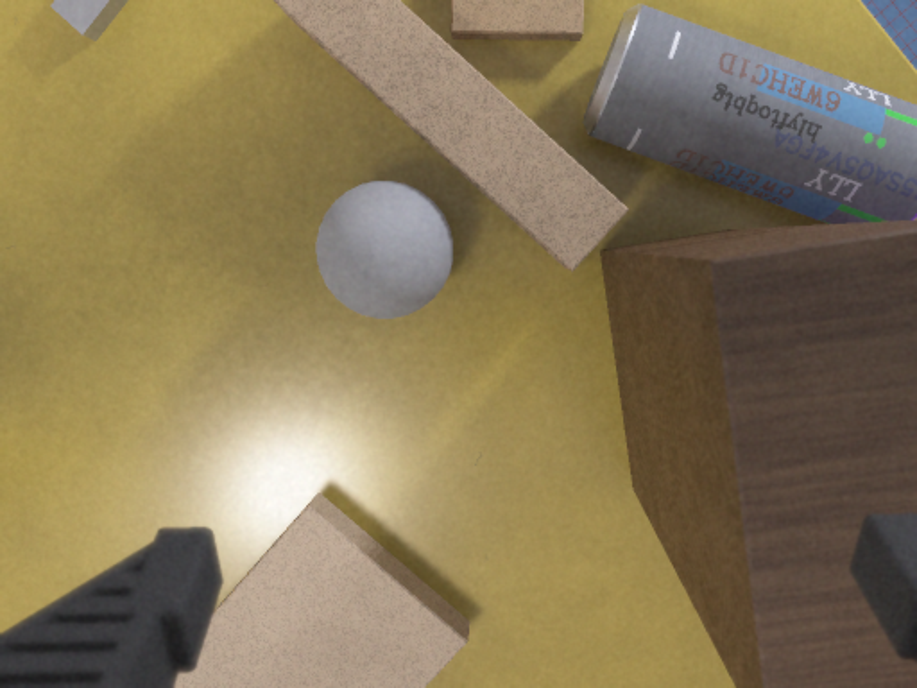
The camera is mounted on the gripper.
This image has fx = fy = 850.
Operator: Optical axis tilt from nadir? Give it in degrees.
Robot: 8
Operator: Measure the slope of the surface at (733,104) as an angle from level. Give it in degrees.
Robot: 5
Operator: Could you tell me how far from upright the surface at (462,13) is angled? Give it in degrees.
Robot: 89
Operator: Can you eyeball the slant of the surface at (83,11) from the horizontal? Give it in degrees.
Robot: 0
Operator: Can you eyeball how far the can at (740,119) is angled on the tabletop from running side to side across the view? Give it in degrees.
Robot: 20
